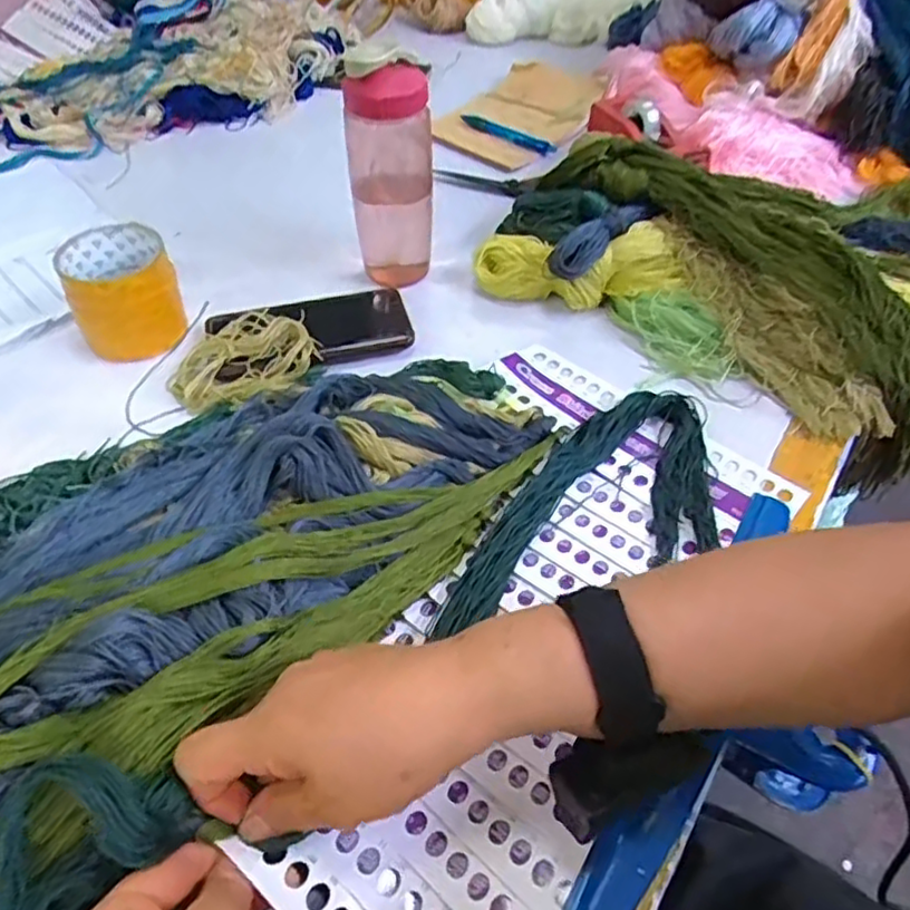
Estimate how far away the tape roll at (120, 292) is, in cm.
59.3
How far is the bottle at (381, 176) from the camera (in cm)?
60.6
